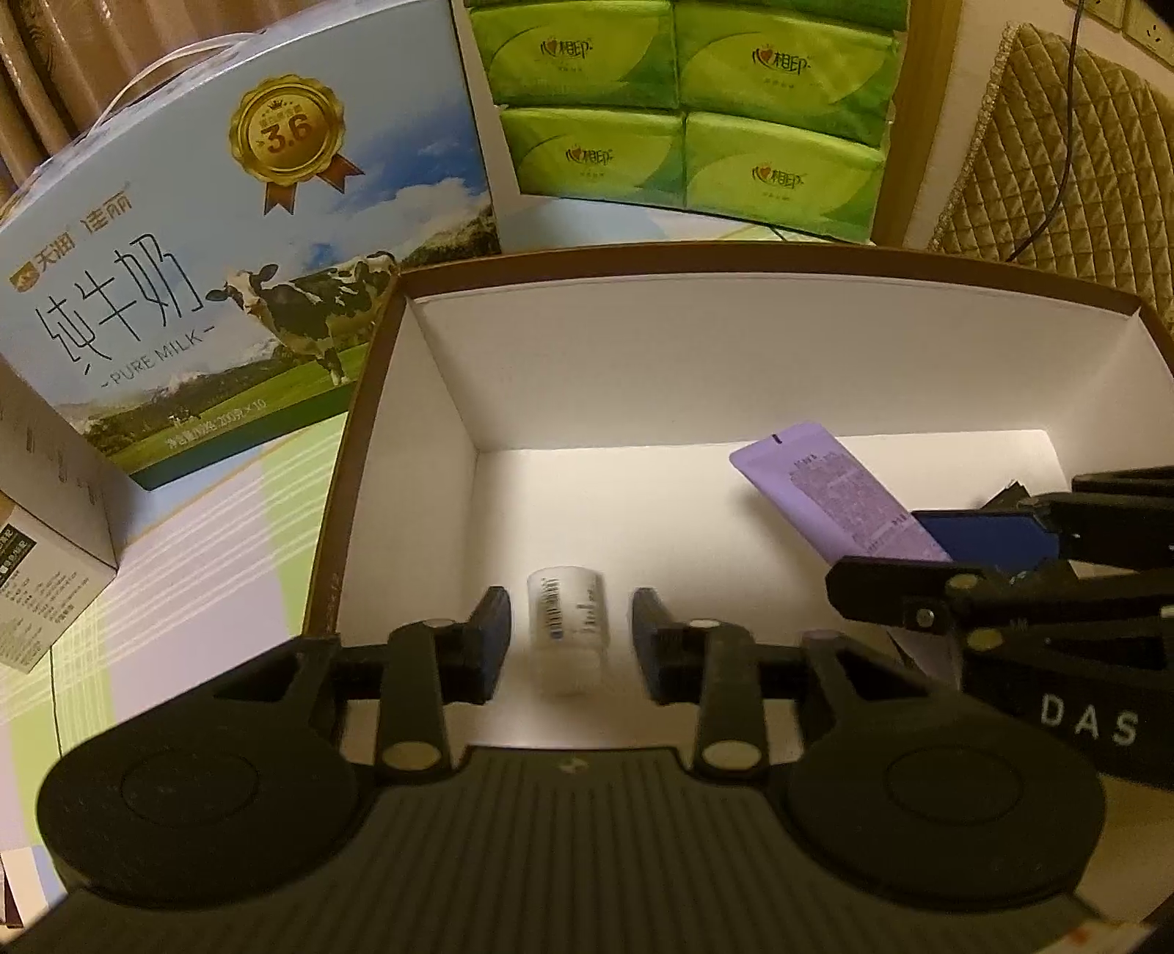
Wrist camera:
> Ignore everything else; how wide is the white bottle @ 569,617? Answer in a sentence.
I'd estimate 0.029 m.
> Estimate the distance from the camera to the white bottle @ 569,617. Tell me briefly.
0.200 m.
